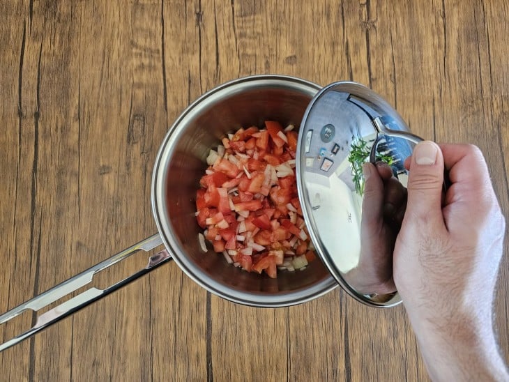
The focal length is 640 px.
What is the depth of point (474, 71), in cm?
60.4
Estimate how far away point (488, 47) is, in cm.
60.9
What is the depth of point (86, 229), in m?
0.585
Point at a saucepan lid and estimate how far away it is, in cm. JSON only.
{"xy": [346, 190], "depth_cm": 44.3}
